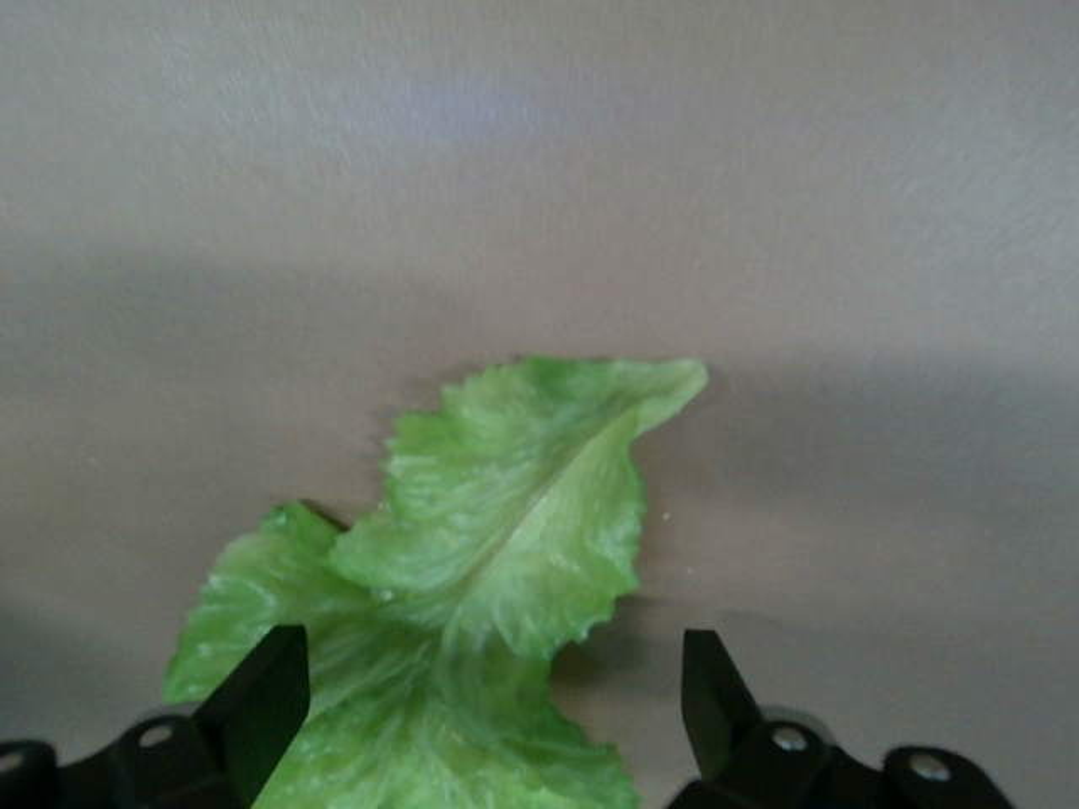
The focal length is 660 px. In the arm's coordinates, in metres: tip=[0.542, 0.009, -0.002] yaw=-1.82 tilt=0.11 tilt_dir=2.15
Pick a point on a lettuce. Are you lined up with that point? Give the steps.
Lettuce: pixel (496, 551)
Spot straight below the gripper: (500, 644)
Error right in the picture ≈ 0.000 m
Error up in the picture ≈ 0.028 m
Picture right, in the arm's axes = (cos(yaw), sin(yaw)) = (cos(-1.82), sin(-1.82)) = (-0.247, -0.969)
Picture up, in the arm's axes = (-sin(yaw), cos(yaw)) = (0.969, -0.247)
Move = error right · picture right + error up · picture up = 0.000 · (-0.247, -0.969) + 0.028 · (0.969, -0.247) = (0.027, -0.007) m
Target = tip + move = (0.542, 0.009) + (0.027, -0.007) = (0.569, 0.002) m
Distance to move = √(0.027² + (-0.007)²) = 0.028 m
Lined up (within 0.02 m)? 0.028 ≥ 0.02, so no
